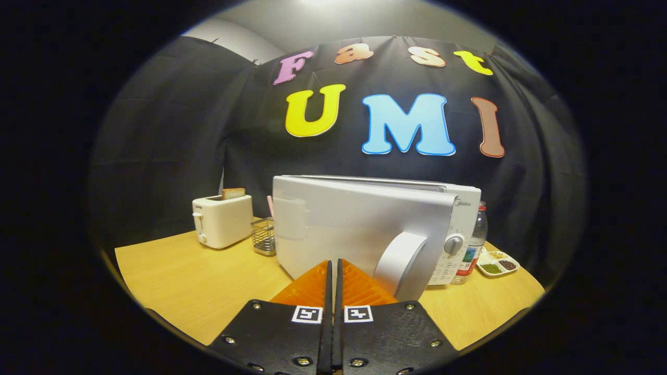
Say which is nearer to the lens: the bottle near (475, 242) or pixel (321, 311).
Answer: Pixel (321, 311).
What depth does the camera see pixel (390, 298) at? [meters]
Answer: I'd say 0.080 meters.
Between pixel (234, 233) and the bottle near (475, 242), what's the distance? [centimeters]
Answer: Around 63.5 centimeters.
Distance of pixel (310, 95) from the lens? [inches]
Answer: Somewhere near 26.4 inches.
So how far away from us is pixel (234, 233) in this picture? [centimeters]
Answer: 45.6 centimeters, roughly.
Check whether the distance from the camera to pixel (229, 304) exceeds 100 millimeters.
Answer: yes
